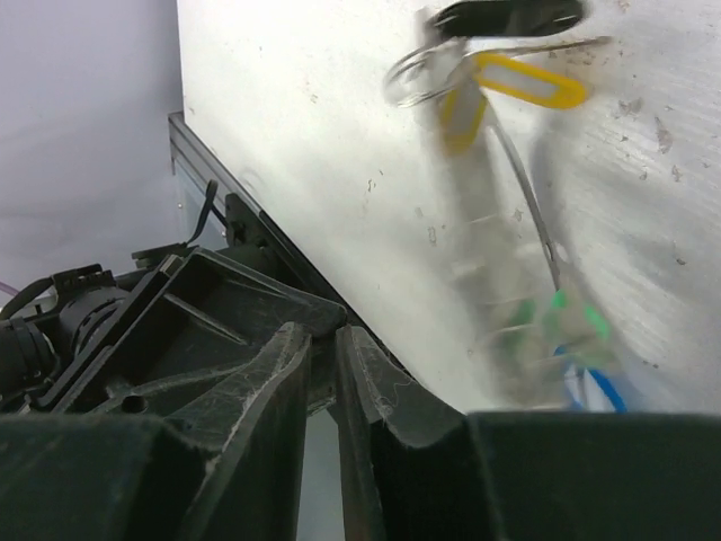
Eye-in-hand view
### Say the depth of point 272,346. In inches, please.
4.4 inches

### Would you say point 67,355 or point 44,71 is farther from the camera?
point 44,71

### What is the true 3D distance from point 433,464 to point 44,71 in inches?
25.1 inches

